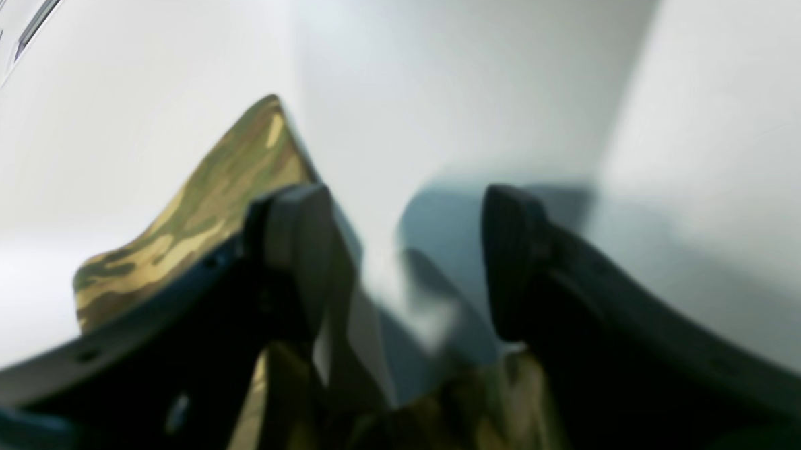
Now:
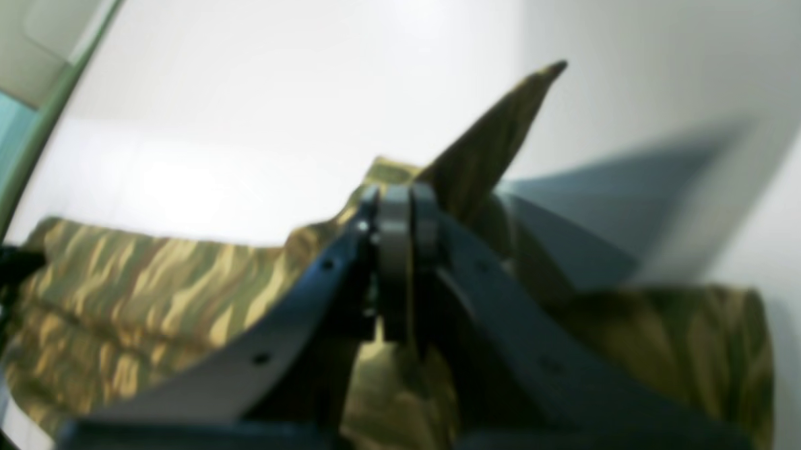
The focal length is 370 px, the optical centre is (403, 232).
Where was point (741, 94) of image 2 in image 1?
[597, 16]
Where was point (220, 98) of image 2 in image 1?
[42, 200]
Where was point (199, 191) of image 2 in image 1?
[42, 322]
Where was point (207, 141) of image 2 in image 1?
[39, 257]
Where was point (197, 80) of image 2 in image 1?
[21, 184]
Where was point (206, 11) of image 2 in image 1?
[18, 97]
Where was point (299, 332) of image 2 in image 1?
on the gripper
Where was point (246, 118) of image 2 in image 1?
[67, 219]
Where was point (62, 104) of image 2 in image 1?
out of view
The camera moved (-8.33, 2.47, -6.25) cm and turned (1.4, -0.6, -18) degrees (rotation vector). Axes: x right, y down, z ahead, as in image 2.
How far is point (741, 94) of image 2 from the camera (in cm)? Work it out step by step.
Match in image 1: (597, 16)
Lens distortion: small
With the camera's turn undone = (597, 16) rotated by (-1.4, 0.6, 18) degrees = (655, 97)
Disparity in x = 655 − 741 = -86 px
Pixels from centre = 655 − 403 = 252 px
Depth = (focal length × move right − pixels from centre × move ahead) ÷ disparity = (370 × (-8.33) − 252 × (-6.25)) ÷ (-86) = (-3082.1 − (-1575)) ÷ (-86) = -1507.1 ÷ (-86) = 17.5 cm
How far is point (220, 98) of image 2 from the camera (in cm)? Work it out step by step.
Match in image 1: (42, 200)
Lens distortion: small
With the camera's turn undone = (42, 200) rotated by (-1.4, 0.6, 18) degrees = (77, 102)
Disparity in x = 77 − 220 = -143 px
Pixels from centre = 77 − 403 = -326 px
Depth = (focal length × move right − pixels from centre × move ahead) ÷ disparity = (370 × (-8.33) − (-326) × (-6.25)) ÷ (-143) = (-3082.1 − 2037.5) ÷ (-143) = -5119.6 ÷ (-143) = 35.8 cm
